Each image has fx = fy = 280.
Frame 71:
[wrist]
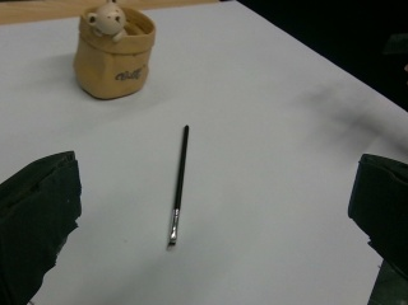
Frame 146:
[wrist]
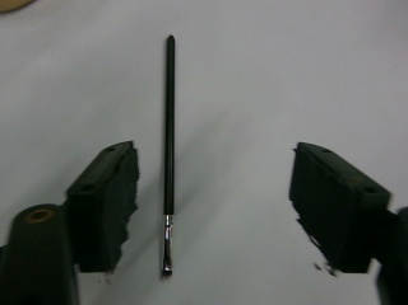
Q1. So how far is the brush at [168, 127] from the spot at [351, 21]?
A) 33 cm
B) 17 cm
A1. B

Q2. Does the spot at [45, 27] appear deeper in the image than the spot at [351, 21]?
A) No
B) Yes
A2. A

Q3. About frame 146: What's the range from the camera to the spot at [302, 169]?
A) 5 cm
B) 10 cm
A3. B

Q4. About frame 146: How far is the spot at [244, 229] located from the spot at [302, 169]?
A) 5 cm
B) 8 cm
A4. B

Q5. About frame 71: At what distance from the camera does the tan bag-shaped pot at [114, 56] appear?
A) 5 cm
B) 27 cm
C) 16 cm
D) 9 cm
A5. B

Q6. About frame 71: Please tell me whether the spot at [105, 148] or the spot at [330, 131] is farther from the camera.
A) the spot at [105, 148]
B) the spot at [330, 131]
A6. B

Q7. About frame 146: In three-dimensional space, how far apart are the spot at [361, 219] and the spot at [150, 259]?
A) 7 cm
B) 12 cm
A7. B

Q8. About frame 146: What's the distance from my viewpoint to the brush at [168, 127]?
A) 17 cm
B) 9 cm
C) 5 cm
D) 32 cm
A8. A

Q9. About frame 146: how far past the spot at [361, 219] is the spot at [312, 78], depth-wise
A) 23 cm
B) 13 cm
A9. B

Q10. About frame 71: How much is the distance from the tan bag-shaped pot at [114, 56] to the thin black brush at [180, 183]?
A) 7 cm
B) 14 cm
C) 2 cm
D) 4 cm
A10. B

